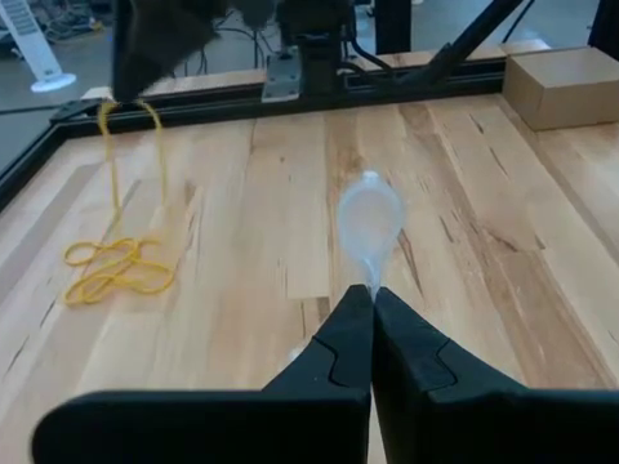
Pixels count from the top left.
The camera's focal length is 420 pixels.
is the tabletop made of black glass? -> no, it's light wood
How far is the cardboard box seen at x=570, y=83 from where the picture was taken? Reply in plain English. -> The distance from the camera to the cardboard box seen at x=570, y=83 is 42 cm.
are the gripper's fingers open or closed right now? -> the gripper looks closed, with its fingertips together.
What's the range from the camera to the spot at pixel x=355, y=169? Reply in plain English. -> The range from the camera to the spot at pixel x=355, y=169 is 45 cm.
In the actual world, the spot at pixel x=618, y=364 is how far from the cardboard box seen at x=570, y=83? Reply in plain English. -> Going straight from the spot at pixel x=618, y=364 to the cardboard box seen at x=570, y=83 covers 31 cm.
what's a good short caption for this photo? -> robot gripper over a wooden workbench
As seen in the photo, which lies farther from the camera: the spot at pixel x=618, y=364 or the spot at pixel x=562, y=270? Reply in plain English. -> Between the spot at pixel x=618, y=364 and the spot at pixel x=562, y=270, the more distant from the lens is the spot at pixel x=562, y=270.
